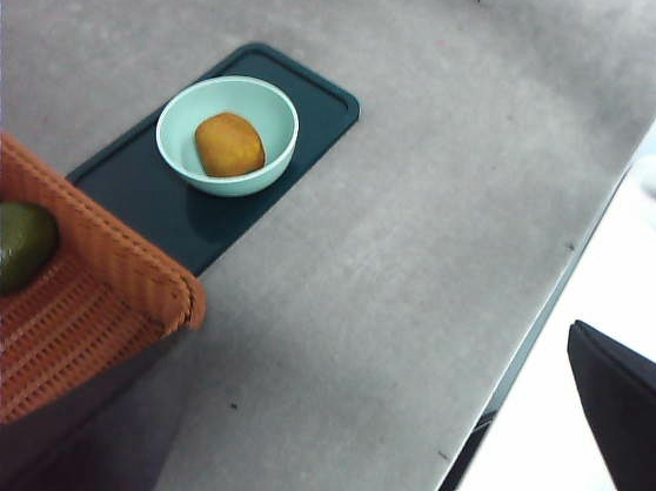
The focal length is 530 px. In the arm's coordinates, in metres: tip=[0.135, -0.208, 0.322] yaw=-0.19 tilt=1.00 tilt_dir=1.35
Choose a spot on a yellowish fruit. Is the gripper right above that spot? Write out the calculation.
Yellowish fruit: at (229, 145)
Spot straight below the gripper: below the image
Offset right in the image: about -0.129 m
Offset up in the image: about 0.279 m
Image right, in the arm's axes = (cos(yaw), sin(yaw)) = (cos(-0.19), sin(-0.19)) = (0.982, -0.189)
Image up, in the arm's axes = (-sin(yaw), cos(yaw)) = (0.189, 0.982)
Move = offset right * image right + offset up * image up = -0.129 * (0.982, -0.189) + 0.279 * (0.189, 0.982) = (-0.074, 0.298) m
Target = tip + move = (0.135, -0.208) + (-0.074, 0.298) = (0.061, 0.090) m
Length of the move = sqrt((-0.074)^2 + 0.298^2) = 0.307 m
Lined up (within 0.02 m)? 0.307 >= 0.02, so no
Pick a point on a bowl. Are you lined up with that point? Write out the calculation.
Bowl: at (176, 156)
Spot straight below the gripper: below the image
Offset right in the image: about -0.180 m
Offset up in the image: about 0.279 m
Image right, in the arm's axes = (cos(yaw), sin(yaw)) = (cos(-0.19), sin(-0.19)) = (0.982, -0.189)
Image up, in the arm's axes = (-sin(yaw), cos(yaw)) = (0.189, 0.982)
Move = offset right * image right + offset up * image up = -0.180 * (0.982, -0.189) + 0.279 * (0.189, 0.982) = (-0.124, 0.308) m
Target = tip + move = (0.135, -0.208) + (-0.124, 0.308) = (0.011, 0.100) m
Length of the move = sqrt((-0.124)^2 + 0.308^2) = 0.332 m
Lined up (within 0.02 m)? 0.332 >= 0.02, so no
